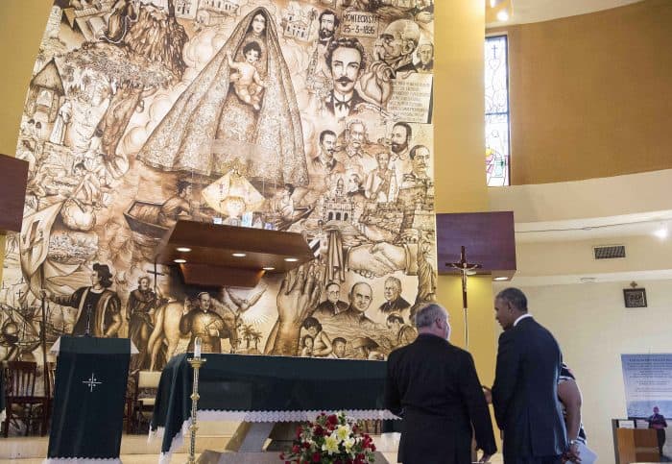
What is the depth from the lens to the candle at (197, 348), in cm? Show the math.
Edge pixels: (197, 337), (197, 357)
True span across the view ≈ 14.9 cm
Span in the image = 357 - 337 = 20 px
Focal length ≈ 690 px
Distance from the camera = focal length × true span / span in the image = 690 × 14.9 / 20 = 514.0 cm
